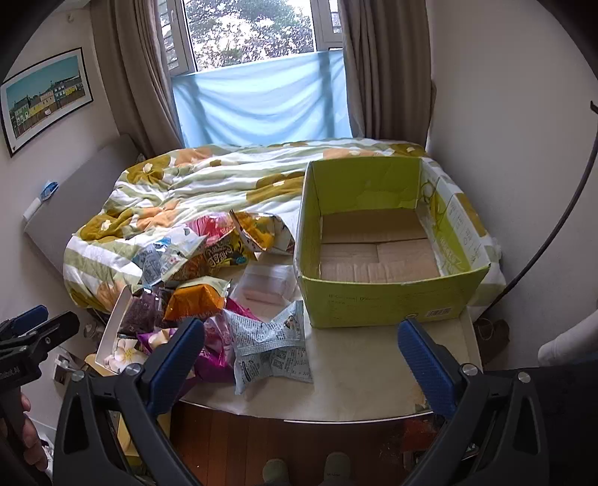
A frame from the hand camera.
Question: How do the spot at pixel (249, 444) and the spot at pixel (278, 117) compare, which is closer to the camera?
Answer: the spot at pixel (249, 444)

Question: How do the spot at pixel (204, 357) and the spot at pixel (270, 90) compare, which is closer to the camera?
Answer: the spot at pixel (204, 357)

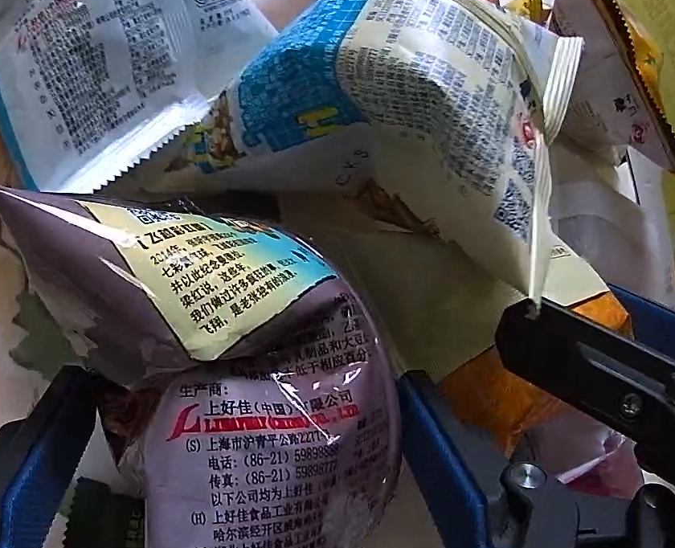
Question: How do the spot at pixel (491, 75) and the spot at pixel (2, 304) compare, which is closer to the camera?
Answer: the spot at pixel (491, 75)

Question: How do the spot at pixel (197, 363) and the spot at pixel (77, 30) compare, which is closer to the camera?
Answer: the spot at pixel (197, 363)

